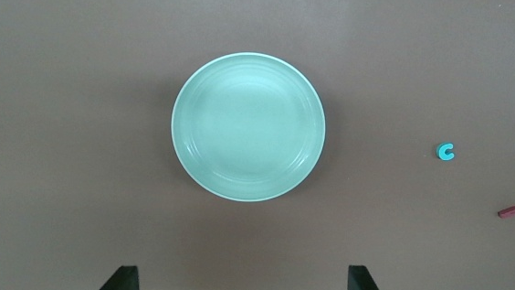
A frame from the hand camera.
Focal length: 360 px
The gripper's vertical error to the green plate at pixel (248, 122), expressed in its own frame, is 5.8 centimetres up.
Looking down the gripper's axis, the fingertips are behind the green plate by 31.3 centimetres.
